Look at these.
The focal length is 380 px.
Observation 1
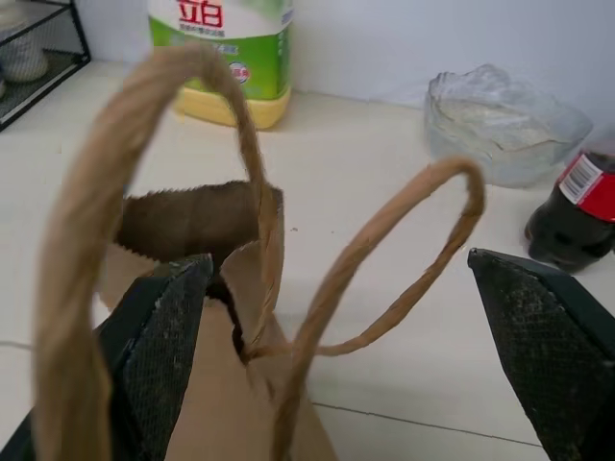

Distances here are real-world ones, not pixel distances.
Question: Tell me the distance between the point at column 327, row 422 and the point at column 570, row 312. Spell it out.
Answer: seven inches

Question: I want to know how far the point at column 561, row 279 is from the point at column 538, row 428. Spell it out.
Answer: one inch

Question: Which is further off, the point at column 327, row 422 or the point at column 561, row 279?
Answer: the point at column 327, row 422

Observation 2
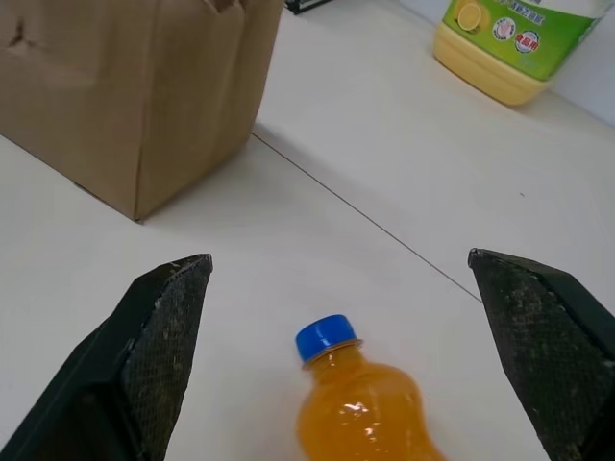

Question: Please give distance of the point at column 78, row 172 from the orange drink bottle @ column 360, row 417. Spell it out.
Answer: eight inches

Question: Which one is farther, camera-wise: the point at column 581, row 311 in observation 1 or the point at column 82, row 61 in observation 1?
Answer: the point at column 82, row 61 in observation 1

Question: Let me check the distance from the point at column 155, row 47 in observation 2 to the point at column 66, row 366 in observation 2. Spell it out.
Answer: five inches

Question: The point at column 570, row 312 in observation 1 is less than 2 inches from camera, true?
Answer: no

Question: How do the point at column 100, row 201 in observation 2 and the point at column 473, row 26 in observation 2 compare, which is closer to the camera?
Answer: the point at column 100, row 201 in observation 2

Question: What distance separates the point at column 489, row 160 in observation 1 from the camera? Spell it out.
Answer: fifteen inches

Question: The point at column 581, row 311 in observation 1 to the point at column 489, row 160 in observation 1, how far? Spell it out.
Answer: fourteen inches

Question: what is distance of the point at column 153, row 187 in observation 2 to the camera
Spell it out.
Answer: eight inches

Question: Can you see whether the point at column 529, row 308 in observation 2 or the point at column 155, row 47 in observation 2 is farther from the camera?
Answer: the point at column 155, row 47 in observation 2

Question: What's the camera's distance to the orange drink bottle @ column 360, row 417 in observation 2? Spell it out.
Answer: six inches

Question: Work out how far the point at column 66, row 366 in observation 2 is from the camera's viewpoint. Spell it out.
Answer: two inches

